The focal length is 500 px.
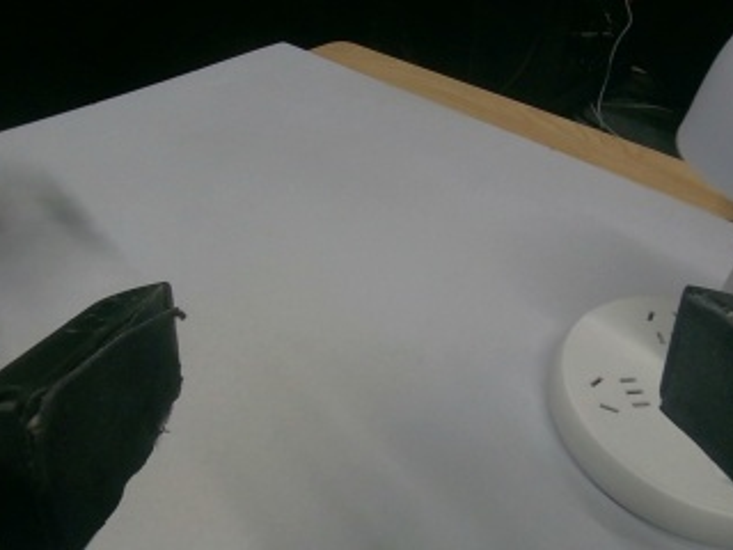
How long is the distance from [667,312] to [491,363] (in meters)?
0.092

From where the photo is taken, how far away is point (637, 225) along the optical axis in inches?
13.88

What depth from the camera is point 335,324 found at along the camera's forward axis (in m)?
0.294

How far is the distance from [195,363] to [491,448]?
163 millimetres

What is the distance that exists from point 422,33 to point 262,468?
1.497 m

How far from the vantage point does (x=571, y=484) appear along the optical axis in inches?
8.70

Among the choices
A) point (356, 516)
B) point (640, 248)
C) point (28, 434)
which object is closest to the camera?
point (28, 434)

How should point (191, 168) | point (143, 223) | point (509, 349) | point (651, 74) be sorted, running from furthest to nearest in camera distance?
point (651, 74) > point (191, 168) > point (143, 223) > point (509, 349)

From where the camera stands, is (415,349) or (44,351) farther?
(415,349)

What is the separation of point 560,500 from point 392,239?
19.2 centimetres

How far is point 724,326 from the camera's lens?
73 millimetres

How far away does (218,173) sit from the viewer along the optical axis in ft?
1.375

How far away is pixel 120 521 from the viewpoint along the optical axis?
8.51 inches

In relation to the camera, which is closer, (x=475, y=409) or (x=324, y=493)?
(x=324, y=493)

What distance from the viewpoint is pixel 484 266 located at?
326mm

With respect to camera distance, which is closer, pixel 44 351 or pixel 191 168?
pixel 44 351

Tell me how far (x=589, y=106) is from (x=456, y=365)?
5.922 ft

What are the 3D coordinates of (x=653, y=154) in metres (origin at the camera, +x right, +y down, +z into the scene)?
(0.257, -0.107, 0.441)

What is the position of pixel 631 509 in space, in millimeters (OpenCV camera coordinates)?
(110, 97, 205)

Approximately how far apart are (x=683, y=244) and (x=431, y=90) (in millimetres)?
317

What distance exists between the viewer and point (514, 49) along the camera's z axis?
155.4 centimetres

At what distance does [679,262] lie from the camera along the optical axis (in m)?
0.323

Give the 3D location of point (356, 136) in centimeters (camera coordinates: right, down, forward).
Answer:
(-0.9, -12.7, 45.7)
